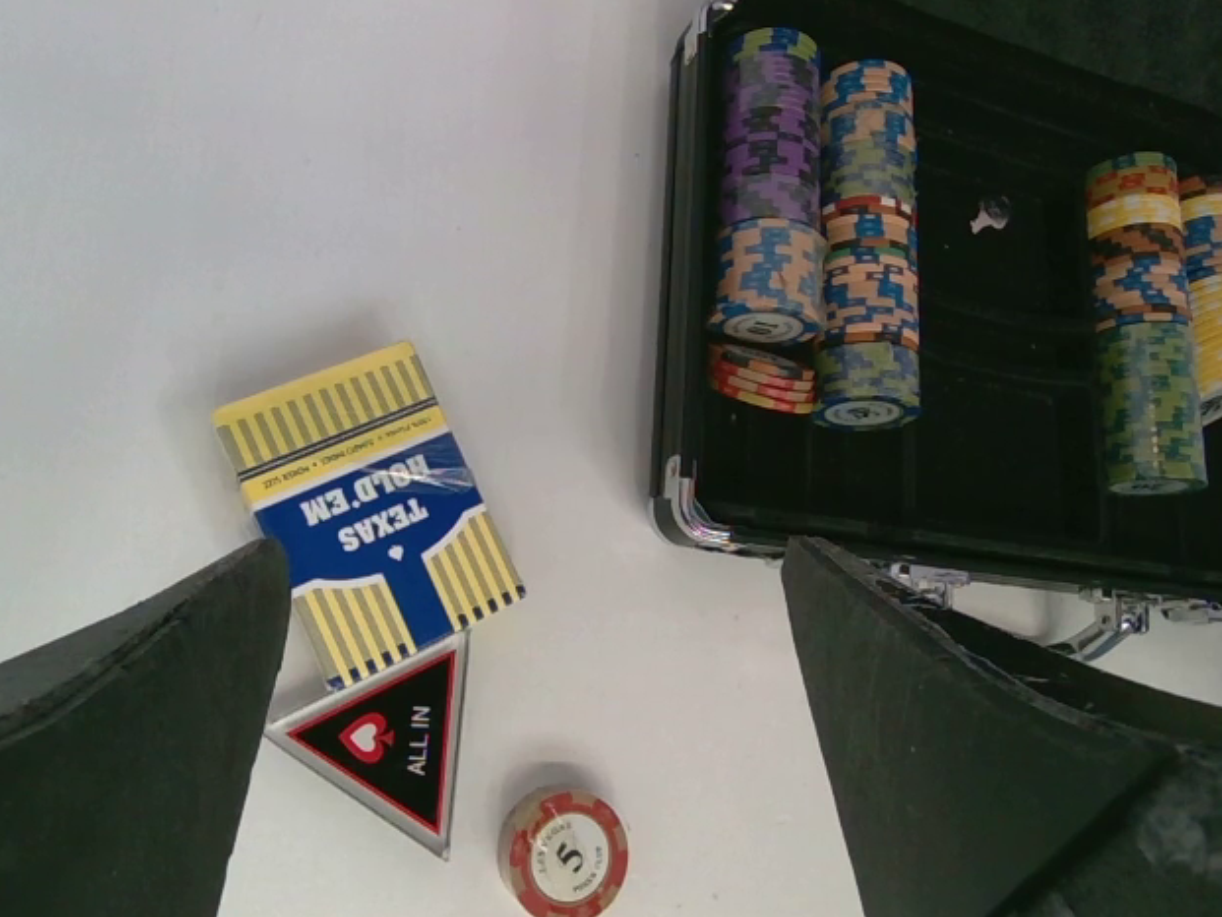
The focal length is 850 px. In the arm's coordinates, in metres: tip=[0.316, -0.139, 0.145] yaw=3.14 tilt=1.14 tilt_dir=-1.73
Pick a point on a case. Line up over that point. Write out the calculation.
Case: at (1077, 73)
Spot straight below the gripper: (413, 597)
Gap right in the image: about 0.283 m
Gap up in the image: about 0.230 m
Image right, in the arm's axes = (cos(yaw), sin(yaw)) = (cos(3.14), sin(3.14)) = (-1.000, 0.002)
Image up, in the arm's axes = (-sin(yaw), cos(yaw)) = (-0.002, -1.000)
Move = gap right * image right + gap up * image up = 0.283 * (-1.000, 0.002) + 0.230 * (-0.002, -1.000) = (-0.283, -0.229) m
New position = tip + move = (0.316, -0.139) + (-0.283, -0.229) = (0.033, -0.368) m
Distance to move = sqrt((-0.283)^2 + (-0.229)^2) = 0.364 m
Lined up before moving (within 0.02 m)? 0.364 >= 0.02, so no
